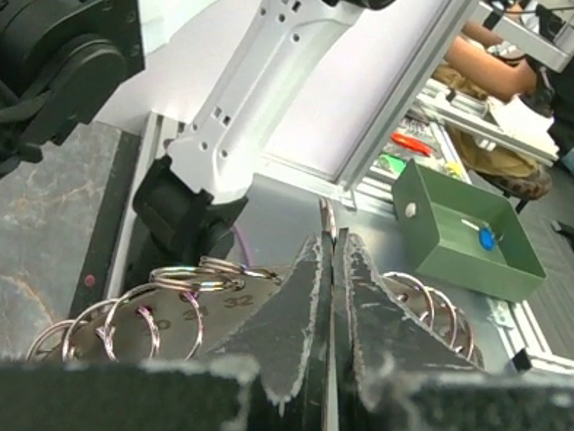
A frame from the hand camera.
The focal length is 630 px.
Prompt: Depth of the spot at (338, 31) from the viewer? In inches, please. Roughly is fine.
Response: I'd estimate 18 in.

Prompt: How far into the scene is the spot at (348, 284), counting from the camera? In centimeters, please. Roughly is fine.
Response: About 11 cm.

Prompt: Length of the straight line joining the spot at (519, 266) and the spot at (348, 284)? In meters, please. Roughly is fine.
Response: Estimated: 0.89 m.

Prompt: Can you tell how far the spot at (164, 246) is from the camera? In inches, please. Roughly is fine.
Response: Its depth is about 22 in.

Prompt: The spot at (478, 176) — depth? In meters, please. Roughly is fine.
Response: Maybe 1.58 m.

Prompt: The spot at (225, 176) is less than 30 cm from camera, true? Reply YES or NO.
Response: NO.

